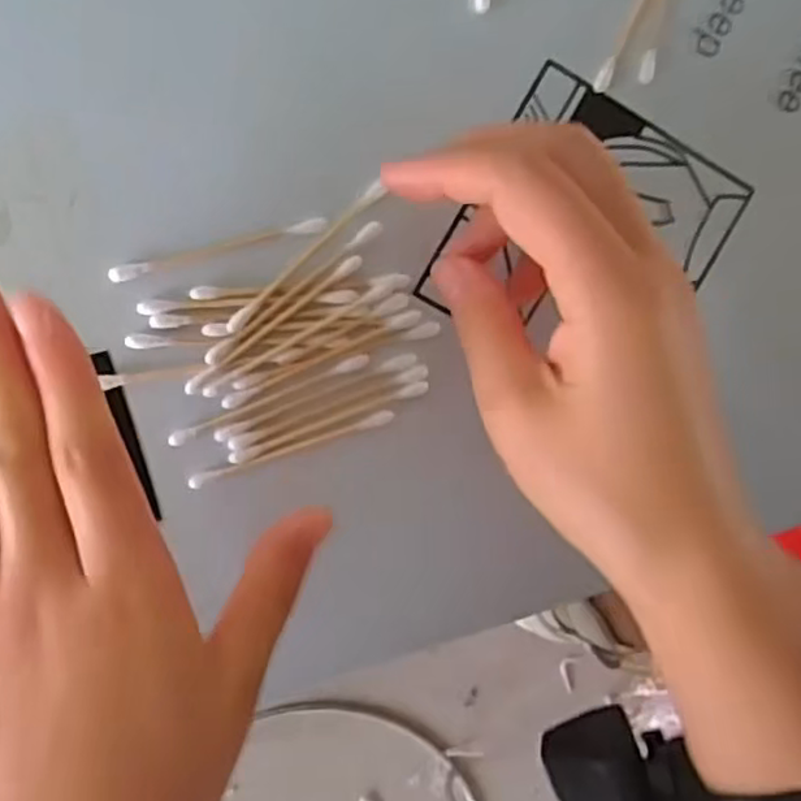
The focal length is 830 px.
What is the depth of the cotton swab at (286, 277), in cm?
27.2
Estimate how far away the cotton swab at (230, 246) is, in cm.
26.8
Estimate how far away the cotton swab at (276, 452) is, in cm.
28.0
